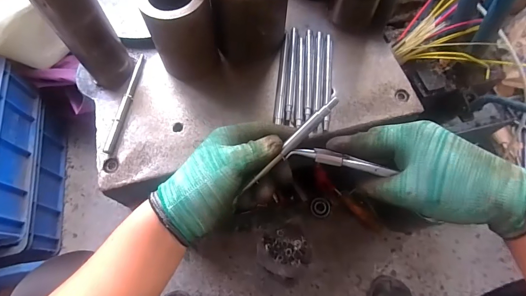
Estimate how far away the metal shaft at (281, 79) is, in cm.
47.9
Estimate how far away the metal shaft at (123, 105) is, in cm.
47.4
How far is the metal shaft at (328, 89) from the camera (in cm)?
47.4
